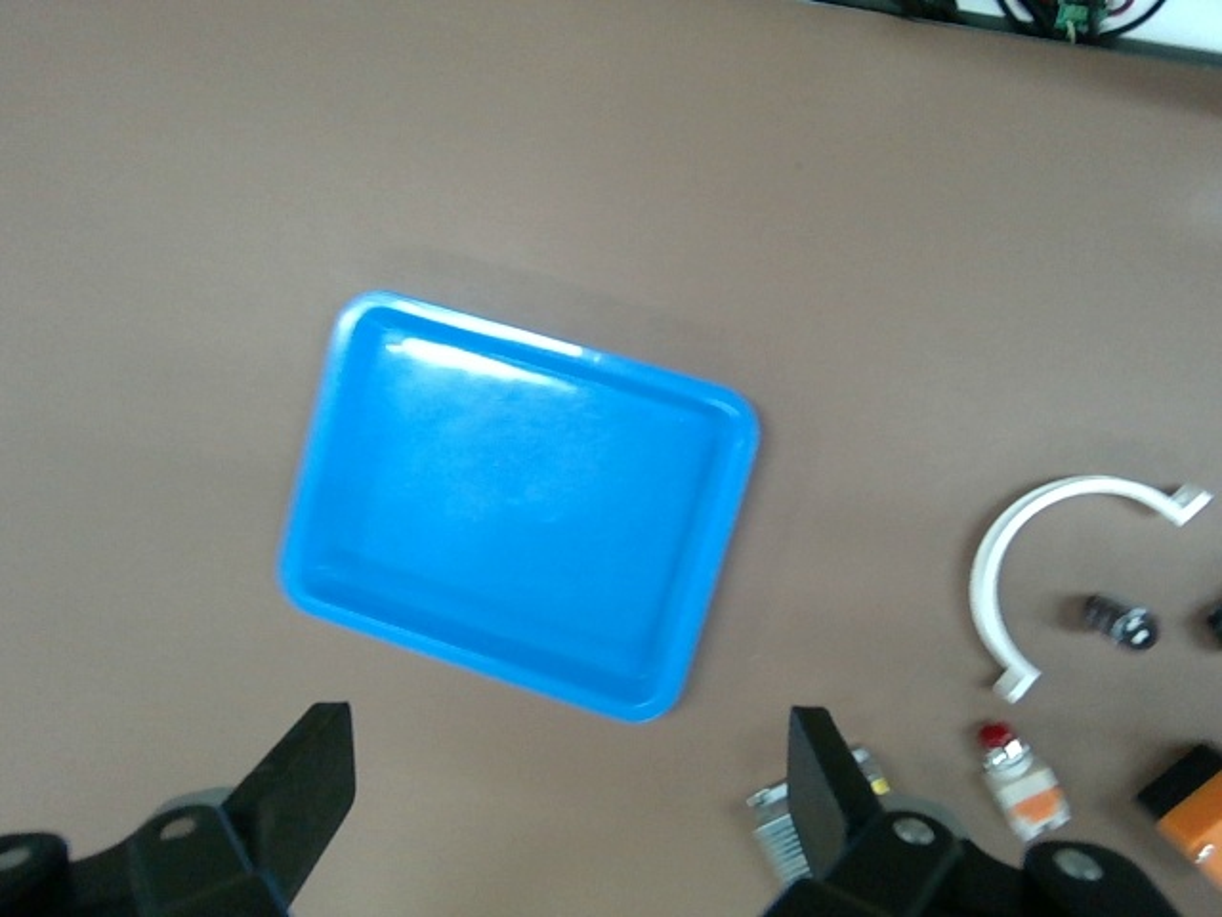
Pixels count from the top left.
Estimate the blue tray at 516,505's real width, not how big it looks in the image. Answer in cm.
roughly 33.5 centimeters
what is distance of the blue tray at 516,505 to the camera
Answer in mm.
roughly 594 millimeters
